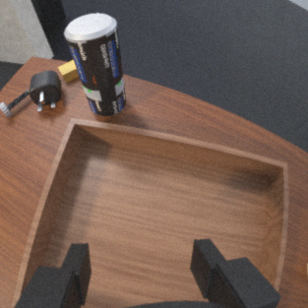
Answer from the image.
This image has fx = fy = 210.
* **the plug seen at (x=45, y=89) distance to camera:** 26 cm
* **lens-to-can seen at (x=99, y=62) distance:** 19 cm
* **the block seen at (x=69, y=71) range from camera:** 30 cm
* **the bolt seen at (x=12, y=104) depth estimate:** 27 cm
